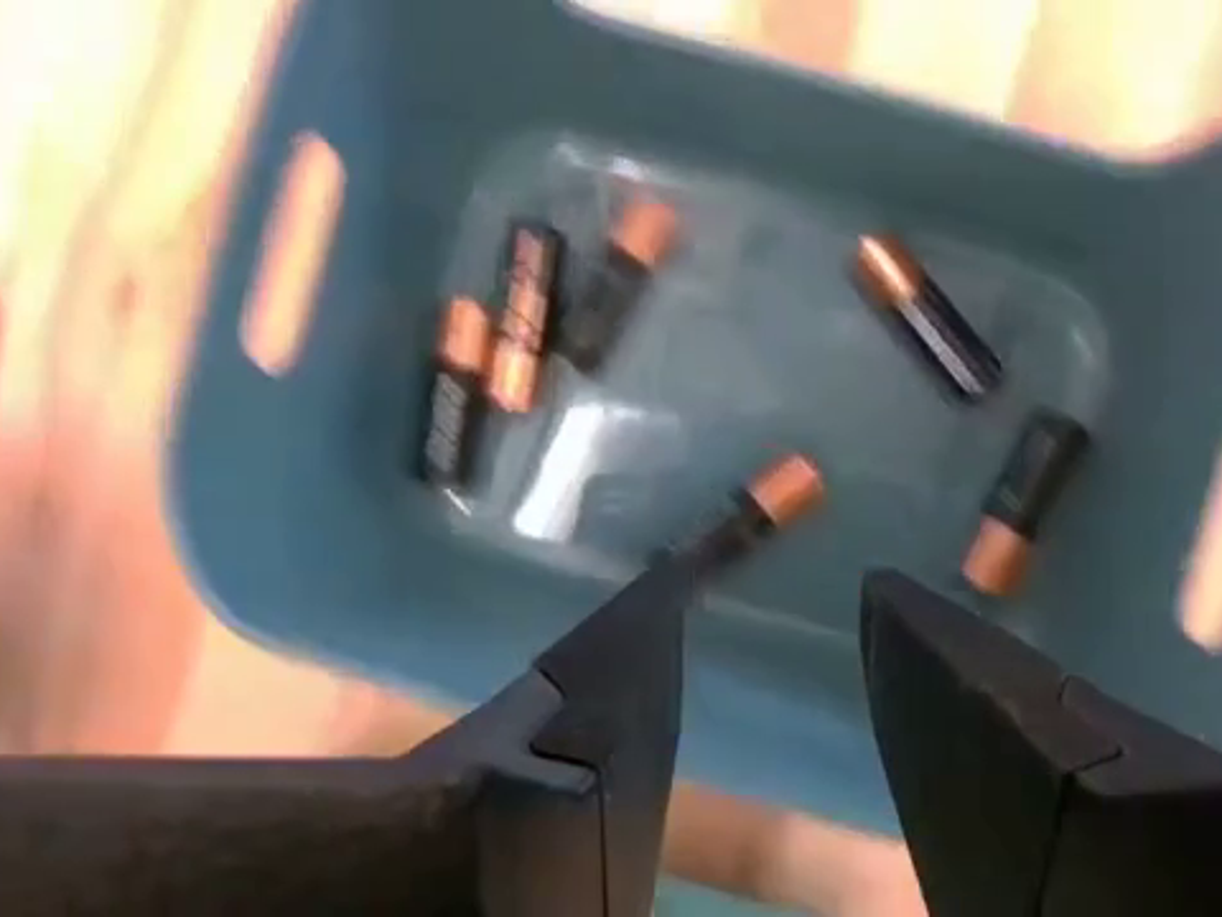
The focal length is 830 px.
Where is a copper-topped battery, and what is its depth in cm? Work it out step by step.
Pixel: (533, 240)
Edges: (507, 411), (539, 222)
Span in pixels = √((539 - 507)² + (411 - 222)²) = 192 px
True span ≈ 4.9 cm
Depth = focal length × true span / span in pixels = 830 × 4.9 / 192 = 21.2 cm
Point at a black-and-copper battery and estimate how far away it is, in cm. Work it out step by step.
Pixel: (902, 291)
Edges: (859, 240), (987, 392)
Span in pixels = √((987 - 859)² + (392 - 240)²) = 199 px
True span ≈ 5.2 cm
Depth = focal length × true span / span in pixels = 830 × 5.2 / 199 = 21.7 cm
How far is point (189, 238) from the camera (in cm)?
22.9
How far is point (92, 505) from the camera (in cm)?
23.2
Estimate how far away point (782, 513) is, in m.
0.213
